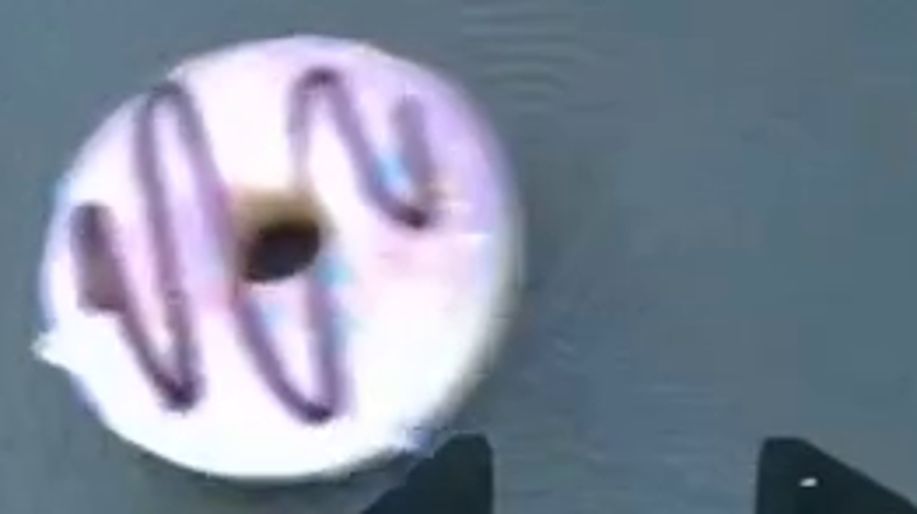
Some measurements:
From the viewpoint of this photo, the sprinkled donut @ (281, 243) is 20cm away.
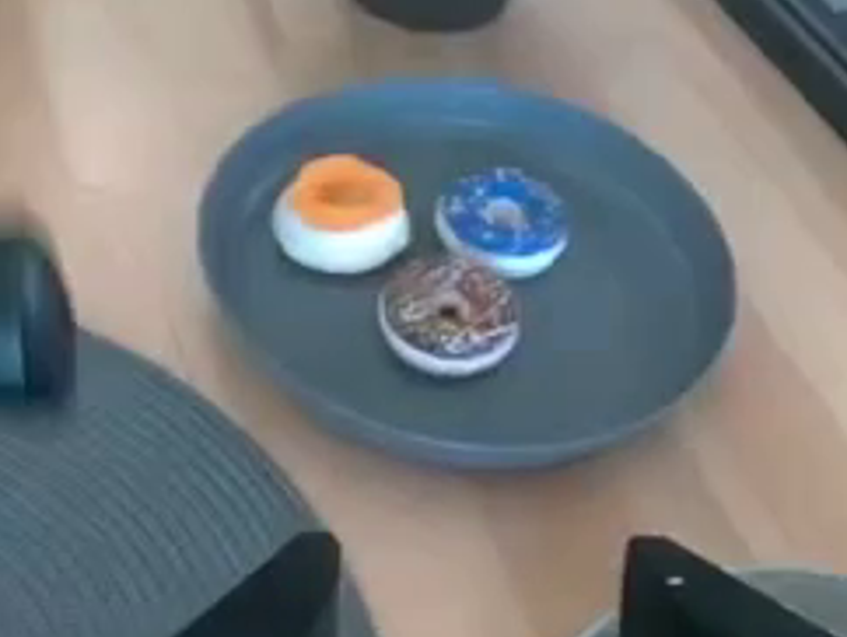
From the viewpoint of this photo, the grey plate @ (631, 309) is 42cm away.
